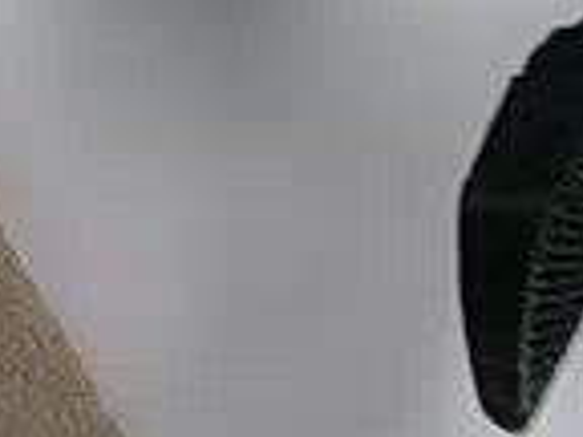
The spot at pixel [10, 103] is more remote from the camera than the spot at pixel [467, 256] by 49 mm.
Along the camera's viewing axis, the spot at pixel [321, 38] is 361 mm out.
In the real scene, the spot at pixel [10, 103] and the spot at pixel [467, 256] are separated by 140 mm, point to point.
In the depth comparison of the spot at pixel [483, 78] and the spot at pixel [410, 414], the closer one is the spot at pixel [410, 414].
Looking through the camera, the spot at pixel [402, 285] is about 366 mm away.
